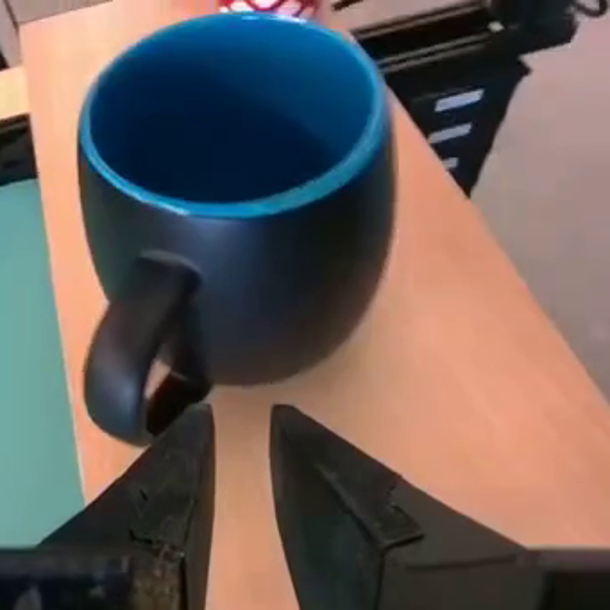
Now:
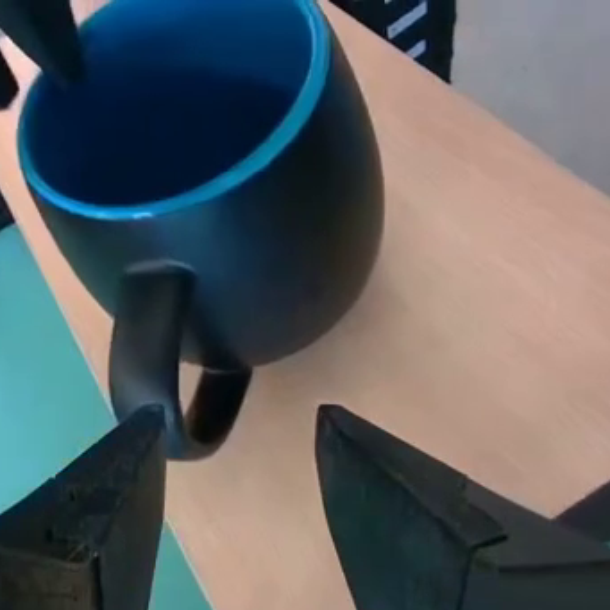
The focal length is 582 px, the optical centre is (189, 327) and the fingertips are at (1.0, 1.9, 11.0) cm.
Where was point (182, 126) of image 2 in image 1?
[228, 149]
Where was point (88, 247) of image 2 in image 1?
[111, 220]
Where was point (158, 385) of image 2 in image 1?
[131, 367]
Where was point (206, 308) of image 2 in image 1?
[197, 316]
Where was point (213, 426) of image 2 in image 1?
[162, 424]
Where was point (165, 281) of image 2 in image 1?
[171, 277]
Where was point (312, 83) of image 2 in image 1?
[358, 155]
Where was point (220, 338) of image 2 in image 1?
[197, 349]
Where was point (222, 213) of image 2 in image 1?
[241, 235]
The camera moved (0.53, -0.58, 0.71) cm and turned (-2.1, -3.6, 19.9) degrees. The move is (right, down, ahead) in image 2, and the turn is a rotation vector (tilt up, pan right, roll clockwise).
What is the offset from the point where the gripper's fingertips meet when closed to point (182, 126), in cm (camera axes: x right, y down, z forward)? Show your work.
Match in image 1: (228, 149)
Lens distortion: small
Without the rotation = (228, 149) rotated by (2.1, 3.6, -19.9) degrees = (197, 116)
Shift in x = 197 - 182 = 15 px
Pixels from centre = 197 - 189 = 8 px
Depth = (focal length * move right - pixels from centre * move ahead) / shift = (582 * 0.53 - 8 * 0.71) / 15 = (308.46 - 5.68) / 15 = 302.78 / 15 = 20.2 cm
Right of the camera = (x - centre x) * depth / focal length = (182 - 189) * 20.2 / 582 = -0.2 cm
Down from the camera = (y - centre y) * depth / focal length = (126 - 327) * 20.2 / 582 = -7.0 cm
Offset = (right, down, depth) - fingertips = (-0.2, -7.0, 20.2) - (1.0, 1.9, 11.0) = (-1.2, -8.9, 9.2) cm
Between the fingers? no
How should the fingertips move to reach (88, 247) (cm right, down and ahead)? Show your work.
Match in image 1: (111, 220)
Lens distortion: small
Without the rotation = (111, 220) rotated by (2.1, 3.6, -19.9) degrees = (112, 226)
Shift in x = 112 - 88 = 24 px
Pixels from centre = 112 - 189 = -77 px
Depth = (focal length * move right - pixels from centre * move ahead) / shift = (582 * 0.53 - (-77) * 0.71) / 24 = (308.46 - (-54.67)) / 24 = 363.13 / 24 = 15.1 cm
Right of the camera = (x - centre x) * depth / focal length = (88 - 189) * 15.1 / 582 = -2.6 cm
Down from the camera = (y - centre y) * depth / focal length = (247 - 327) * 15.1 / 582 = -2.1 cm
Offset = (right, down, depth) - fingertips = (-2.6, -2.1, 15.1) - (1.0, 1.9, 11.0) = (-3.6, -4.0, 4.1) cm
Between the fingers? no
